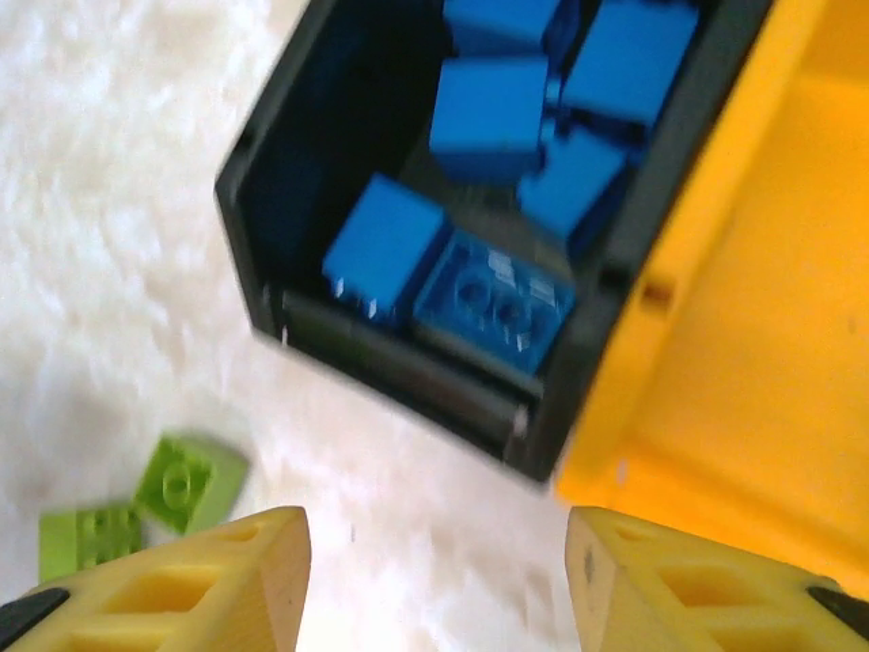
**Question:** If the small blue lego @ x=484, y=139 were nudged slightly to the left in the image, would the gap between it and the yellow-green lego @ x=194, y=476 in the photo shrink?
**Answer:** Yes.

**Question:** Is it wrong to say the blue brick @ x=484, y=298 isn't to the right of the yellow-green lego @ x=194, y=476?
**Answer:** Yes.

